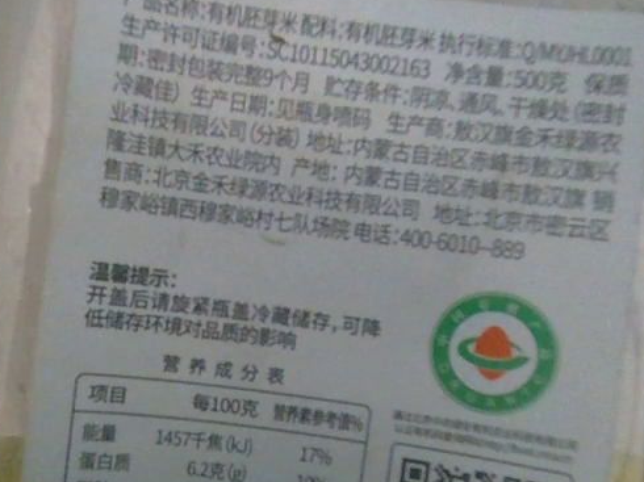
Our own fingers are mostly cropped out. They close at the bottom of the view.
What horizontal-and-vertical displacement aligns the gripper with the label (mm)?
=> Right by 16 millimeters, up by 19 millimeters
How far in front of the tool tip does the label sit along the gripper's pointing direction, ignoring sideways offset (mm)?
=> About 27 millimeters
